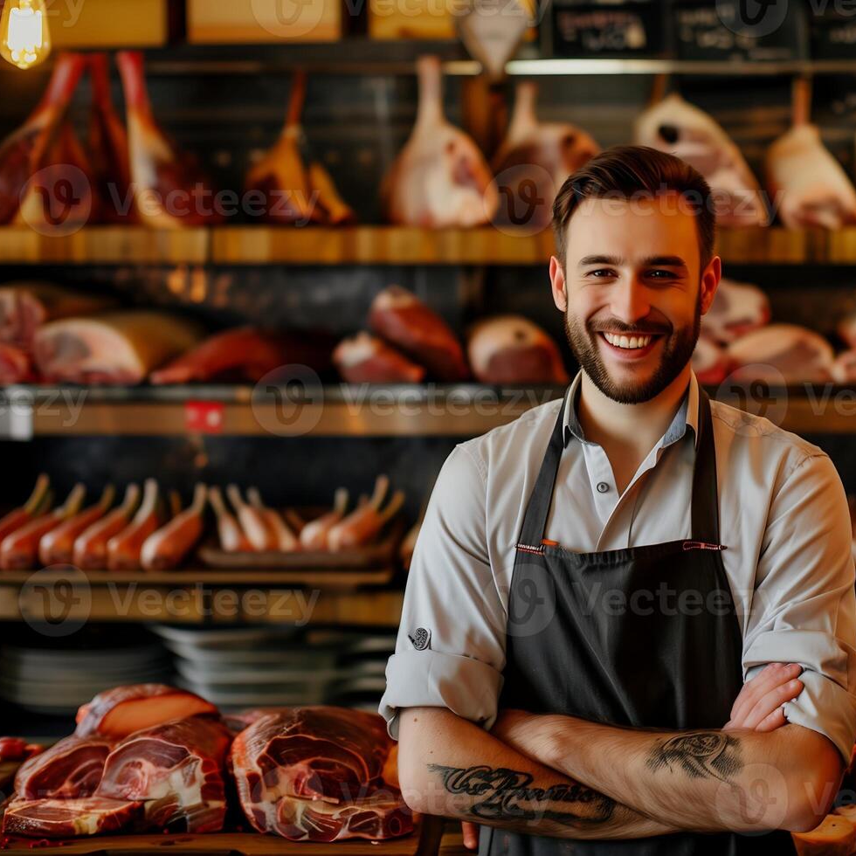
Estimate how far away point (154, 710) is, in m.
2.156
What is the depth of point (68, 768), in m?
1.998
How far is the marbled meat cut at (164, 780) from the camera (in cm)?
194.2
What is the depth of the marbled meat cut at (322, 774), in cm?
192.4
